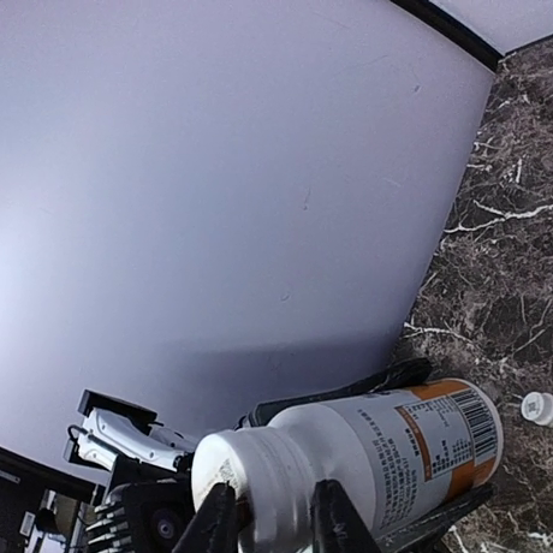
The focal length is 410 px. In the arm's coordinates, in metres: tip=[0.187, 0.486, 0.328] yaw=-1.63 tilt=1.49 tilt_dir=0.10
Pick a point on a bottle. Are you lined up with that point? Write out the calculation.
Bottle: pixel (408, 450)
Going straight down, the gripper lands at: (386, 515)
Error right in the picture ≈ 0.008 m
Error up in the picture ≈ 0.019 m
Picture right, in the arm's axes = (cos(yaw), sin(yaw)) = (cos(-1.63), sin(-1.63)) = (-0.059, -0.998)
Picture up, in the arm's axes = (-sin(yaw), cos(yaw)) = (0.998, -0.059)
Move = error right × picture right + error up × picture up = 0.008 × (-0.059, -0.998) + 0.019 × (0.998, -0.059) = (0.018, -0.009) m
Target = tip + move = (0.187, 0.486) + (0.018, -0.009) = (0.205, 0.477) m
Length of the move = √(0.018² + (-0.009)²) = 0.02012 m
Lined up (within 0.02 m)? 0.02012 ≥ 0.02, so no
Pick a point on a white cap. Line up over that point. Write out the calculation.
White cap: pixel (539, 405)
Going straight down, the gripper lands at: (386, 515)
Error right in the picture ≈ -0.039 m (measured in the arm's xy plane; from this camera angle, the point appears right of the landing spot)
Error up in the picture ≈ 0.136 m
Picture right, in the arm's axes = (cos(yaw), sin(yaw)) = (cos(-1.63), sin(-1.63)) = (-0.059, -0.998)
Picture up, in the arm's axes = (-sin(yaw), cos(yaw)) = (0.998, -0.059)
Move = error right × picture right + error up × picture up = -0.039 × (-0.059, -0.998) + 0.136 × (0.998, -0.059) = (0.138, 0.031) m
Target = tip + move = (0.187, 0.486) + (0.138, 0.031) = (0.325, 0.517) m
Length of the move = √(0.138² + 0.031²) = 0.141 m
Lined up before moving (within 0.02 m)? 0.141 ≥ 0.02, so no
